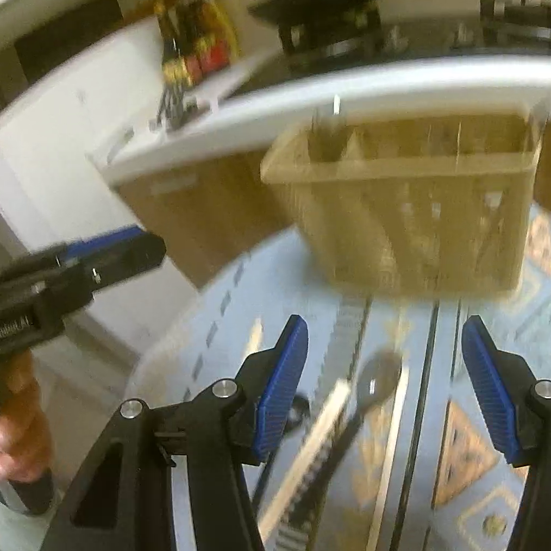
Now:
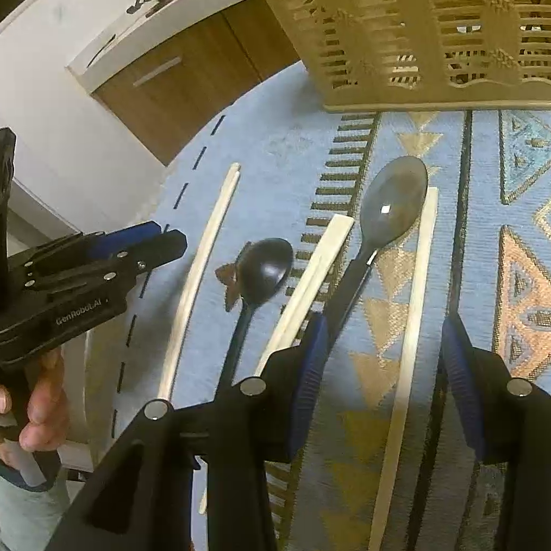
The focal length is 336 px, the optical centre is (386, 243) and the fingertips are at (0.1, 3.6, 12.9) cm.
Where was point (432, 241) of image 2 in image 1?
[403, 406]
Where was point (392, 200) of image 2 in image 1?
[377, 377]
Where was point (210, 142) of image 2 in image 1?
[234, 292]
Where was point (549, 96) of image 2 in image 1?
[497, 290]
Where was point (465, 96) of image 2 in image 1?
[435, 288]
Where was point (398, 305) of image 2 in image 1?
[379, 447]
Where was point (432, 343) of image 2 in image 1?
[400, 470]
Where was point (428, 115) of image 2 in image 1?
[406, 303]
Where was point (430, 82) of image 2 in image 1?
[409, 282]
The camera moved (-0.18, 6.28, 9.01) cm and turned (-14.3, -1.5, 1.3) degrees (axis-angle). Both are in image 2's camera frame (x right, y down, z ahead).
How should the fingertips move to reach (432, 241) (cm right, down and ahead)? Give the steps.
Same point in image 1: (403, 406)
Lens distortion: too large to triangulate
Depth ~ 16.6 cm
Right of the camera = (x - centre x) * depth / focal length = (432 - 386) * 16.6 / 336 = 2.3 cm
Down from the camera = (y - centre y) * depth / focal length = (241 - 243) * 16.6 / 336 = -0.1 cm
From the fingertips = (right, down, depth) - fingertips = (2.3, -0.1, 16.6) - (0.1, 3.6, 12.9) = (2.2, -3.7, 3.7) cm
Between the fingers? no
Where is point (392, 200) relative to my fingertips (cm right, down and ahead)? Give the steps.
Same point in image 1: (377, 377)
Lens distortion: too large to triangulate
Depth ~ 17.4 cm
Right of the camera = (x - centre x) * depth / focal length = (392 - 386) * 17.4 / 336 = 0.3 cm
Down from the camera = (y - centre y) * depth / focal length = (200 - 243) * 17.4 / 336 = -2.2 cm
From the fingertips = (right, down, depth) - fingertips = (0.3, -2.2, 17.4) - (0.1, 3.6, 12.9) = (0.2, -5.8, 4.5) cm
Between the fingers? no
